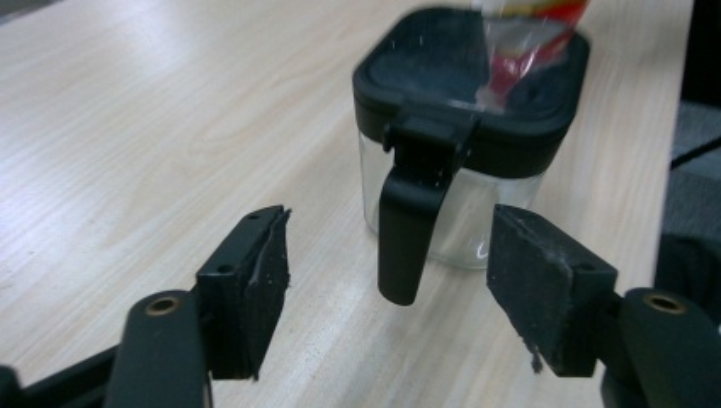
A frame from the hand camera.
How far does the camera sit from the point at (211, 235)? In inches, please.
About 7.7 inches
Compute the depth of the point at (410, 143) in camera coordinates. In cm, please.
About 10.8 centimeters
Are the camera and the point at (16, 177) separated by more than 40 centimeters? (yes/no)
No
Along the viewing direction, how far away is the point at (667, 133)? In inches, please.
About 9.2 inches
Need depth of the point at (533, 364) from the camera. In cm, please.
About 14.5 centimeters
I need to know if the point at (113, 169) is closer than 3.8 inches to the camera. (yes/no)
No
